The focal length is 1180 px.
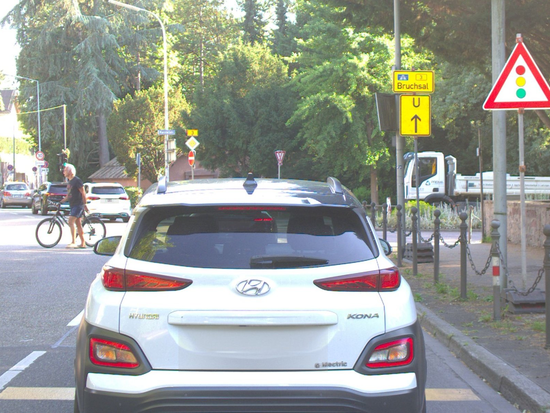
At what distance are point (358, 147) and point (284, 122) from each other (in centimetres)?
389

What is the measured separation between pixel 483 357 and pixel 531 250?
13645 millimetres

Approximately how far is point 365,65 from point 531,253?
35166mm

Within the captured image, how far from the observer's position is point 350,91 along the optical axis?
57.8 meters

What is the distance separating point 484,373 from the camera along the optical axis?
971 centimetres

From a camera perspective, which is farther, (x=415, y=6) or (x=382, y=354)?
(x=415, y=6)

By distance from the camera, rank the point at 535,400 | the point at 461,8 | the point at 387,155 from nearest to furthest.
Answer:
the point at 535,400, the point at 461,8, the point at 387,155

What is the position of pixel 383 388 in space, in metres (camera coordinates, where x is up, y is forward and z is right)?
(-0.85, 5.57, 0.51)

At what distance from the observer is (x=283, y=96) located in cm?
5888

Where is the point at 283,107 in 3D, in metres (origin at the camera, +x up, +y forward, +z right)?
(4.93, 59.08, 0.44)

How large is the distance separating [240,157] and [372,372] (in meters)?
56.0

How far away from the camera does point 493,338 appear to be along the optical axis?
10970mm

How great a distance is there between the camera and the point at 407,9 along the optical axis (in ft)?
71.8

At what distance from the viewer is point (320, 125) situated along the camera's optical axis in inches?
2329

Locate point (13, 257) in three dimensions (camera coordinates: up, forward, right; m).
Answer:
(-0.98, 22.61, -5.03)

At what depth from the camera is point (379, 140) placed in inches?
2338

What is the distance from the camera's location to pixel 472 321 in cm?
1248

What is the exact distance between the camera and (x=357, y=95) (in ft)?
184

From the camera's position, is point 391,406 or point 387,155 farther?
point 387,155

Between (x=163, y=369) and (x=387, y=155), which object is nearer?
(x=163, y=369)

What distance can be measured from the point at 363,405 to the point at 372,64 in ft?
165

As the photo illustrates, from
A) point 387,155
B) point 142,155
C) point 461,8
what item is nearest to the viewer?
point 461,8

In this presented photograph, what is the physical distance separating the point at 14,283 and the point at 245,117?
138 ft
